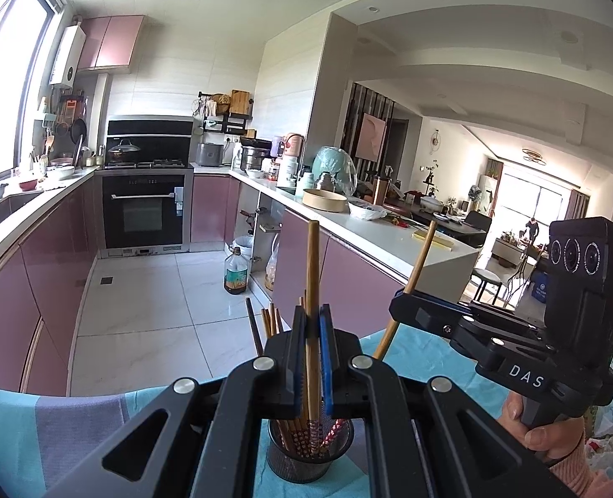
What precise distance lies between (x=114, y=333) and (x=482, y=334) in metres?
1.665

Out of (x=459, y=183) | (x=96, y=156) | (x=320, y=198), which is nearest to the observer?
(x=320, y=198)

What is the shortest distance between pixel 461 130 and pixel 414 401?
19.727 ft

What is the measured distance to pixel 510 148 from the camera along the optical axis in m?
3.728

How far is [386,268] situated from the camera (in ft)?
2.700

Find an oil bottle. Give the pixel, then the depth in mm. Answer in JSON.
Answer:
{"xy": [236, 276], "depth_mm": 1815}

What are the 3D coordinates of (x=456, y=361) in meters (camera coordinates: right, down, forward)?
(0.328, 0.248, 0.457)

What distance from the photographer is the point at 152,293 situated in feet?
5.179

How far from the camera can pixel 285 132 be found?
6.339 feet

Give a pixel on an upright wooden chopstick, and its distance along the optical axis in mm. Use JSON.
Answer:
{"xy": [313, 270], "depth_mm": 132}

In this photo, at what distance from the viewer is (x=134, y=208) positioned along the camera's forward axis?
184.7 centimetres

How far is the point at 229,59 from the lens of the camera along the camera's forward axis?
6.986ft

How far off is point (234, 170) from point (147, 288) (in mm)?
1221

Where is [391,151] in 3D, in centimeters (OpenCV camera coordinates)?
(145.0, -165.5, 400.1)

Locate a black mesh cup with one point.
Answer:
(309,461)

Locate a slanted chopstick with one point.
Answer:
[420,262]

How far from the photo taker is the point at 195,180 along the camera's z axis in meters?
2.061

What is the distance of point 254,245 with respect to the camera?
185.6 centimetres

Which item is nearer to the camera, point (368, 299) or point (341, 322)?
point (368, 299)

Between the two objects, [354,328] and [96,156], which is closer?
[354,328]

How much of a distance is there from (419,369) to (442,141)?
515.5 cm
